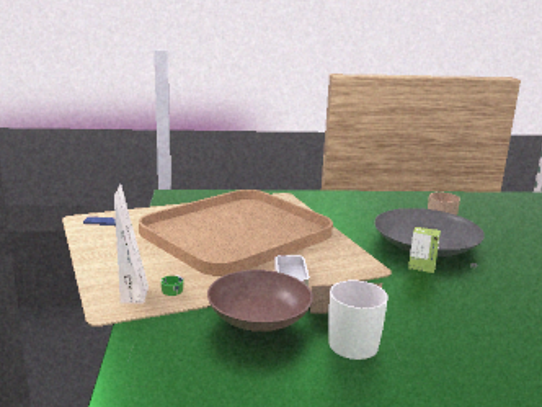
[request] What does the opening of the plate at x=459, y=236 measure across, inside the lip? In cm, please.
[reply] 19 cm
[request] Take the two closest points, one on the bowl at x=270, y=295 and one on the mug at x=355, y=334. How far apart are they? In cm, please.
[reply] 3 cm
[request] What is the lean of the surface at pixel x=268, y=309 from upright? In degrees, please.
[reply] 89°
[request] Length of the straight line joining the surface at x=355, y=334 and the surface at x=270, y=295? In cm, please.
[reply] 17 cm
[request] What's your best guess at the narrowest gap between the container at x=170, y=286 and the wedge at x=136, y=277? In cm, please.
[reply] 2 cm
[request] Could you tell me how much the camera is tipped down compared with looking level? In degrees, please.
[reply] 20°
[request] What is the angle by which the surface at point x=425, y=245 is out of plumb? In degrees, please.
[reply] 0°
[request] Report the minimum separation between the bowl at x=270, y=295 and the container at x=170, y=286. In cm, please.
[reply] 6 cm
